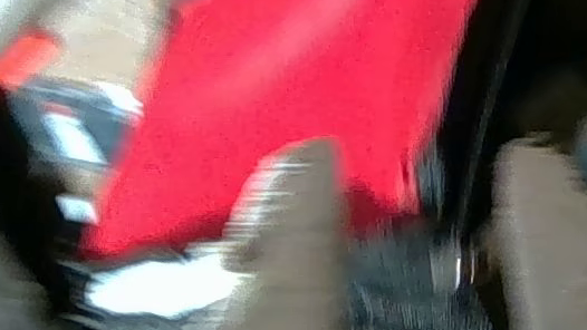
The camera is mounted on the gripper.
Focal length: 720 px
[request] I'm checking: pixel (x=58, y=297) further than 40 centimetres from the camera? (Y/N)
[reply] Y
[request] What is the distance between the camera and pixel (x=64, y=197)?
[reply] Looks like 81.8 centimetres.
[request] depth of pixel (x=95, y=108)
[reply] It's 66.5 centimetres away.
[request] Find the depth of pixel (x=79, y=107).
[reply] It's roughly 67.9 centimetres from the lens.
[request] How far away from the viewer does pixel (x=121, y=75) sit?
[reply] Approximately 61.8 centimetres.
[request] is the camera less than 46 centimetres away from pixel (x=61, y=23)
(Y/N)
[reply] N
